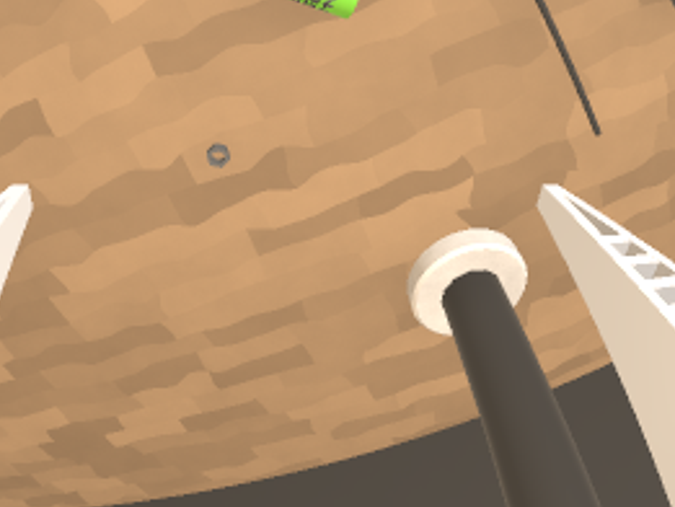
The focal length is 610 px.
how far is the point at <58, 81> from the point at <208, 159> in real life
Give it in mm. Leave out the unit.
105
For the point at <306, 71> and the point at <223, 456>, whose distance to the camera is larger?
point at <223, 456>
What's the camera depth reading for the point at <208, 159>? Give it in mm. Leave out the unit.
363
Of the point at <353, 275> and the point at <58, 81>, which is a longer way from the camera?
point at <353, 275>
Estimate, in the real 3D scene, the distance from the point at <1, 91> to the point at <306, 71>. Give it in mm. Leave out the unit.
191
Depth of the point at <86, 151> from the viewer? Give it in mm. Leave out the unit.
356
For the log: distance between the point at <353, 275> and the point at <223, 456>? Give it in mm. Leave out the unit.
255
